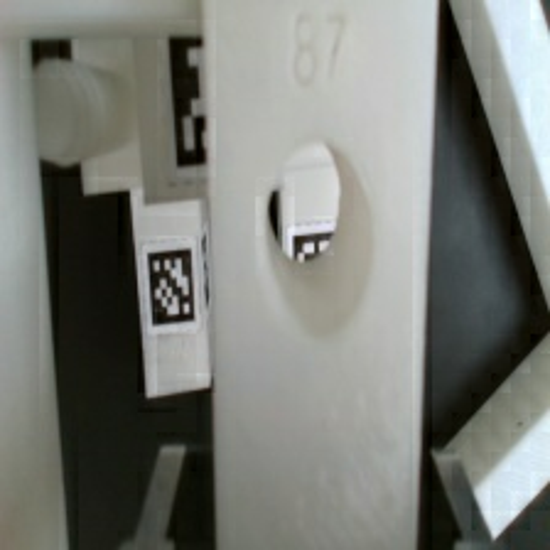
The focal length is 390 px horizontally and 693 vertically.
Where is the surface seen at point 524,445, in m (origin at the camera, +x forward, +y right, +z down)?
(0.190, 0.120, 0.048)

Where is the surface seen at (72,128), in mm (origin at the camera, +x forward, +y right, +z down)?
(91, -48, -19)

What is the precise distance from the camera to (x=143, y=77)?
0.103m

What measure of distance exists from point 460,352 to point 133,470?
0.189 m

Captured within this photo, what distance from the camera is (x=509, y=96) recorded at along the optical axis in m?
0.182

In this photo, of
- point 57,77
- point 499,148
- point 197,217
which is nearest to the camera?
point 57,77

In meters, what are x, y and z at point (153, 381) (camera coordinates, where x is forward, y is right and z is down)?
(0.182, -0.059, 0.029)

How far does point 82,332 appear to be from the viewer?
215 millimetres

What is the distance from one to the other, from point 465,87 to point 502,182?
0.116 ft

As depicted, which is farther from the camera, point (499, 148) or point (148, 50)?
point (499, 148)

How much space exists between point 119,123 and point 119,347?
0.124m

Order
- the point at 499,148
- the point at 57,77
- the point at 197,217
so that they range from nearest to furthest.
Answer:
the point at 57,77
the point at 197,217
the point at 499,148

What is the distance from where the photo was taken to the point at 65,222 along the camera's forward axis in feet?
0.679

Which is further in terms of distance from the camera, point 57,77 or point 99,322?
point 99,322

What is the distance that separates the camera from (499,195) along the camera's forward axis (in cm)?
20.7

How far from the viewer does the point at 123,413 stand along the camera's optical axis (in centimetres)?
22.1

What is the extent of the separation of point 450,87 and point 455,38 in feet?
0.045

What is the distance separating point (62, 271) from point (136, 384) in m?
0.052

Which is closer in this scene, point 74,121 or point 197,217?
point 74,121

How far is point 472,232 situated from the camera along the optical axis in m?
0.210

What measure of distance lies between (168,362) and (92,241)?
64mm

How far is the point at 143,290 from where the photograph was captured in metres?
0.177

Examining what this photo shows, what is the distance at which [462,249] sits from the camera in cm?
21.1
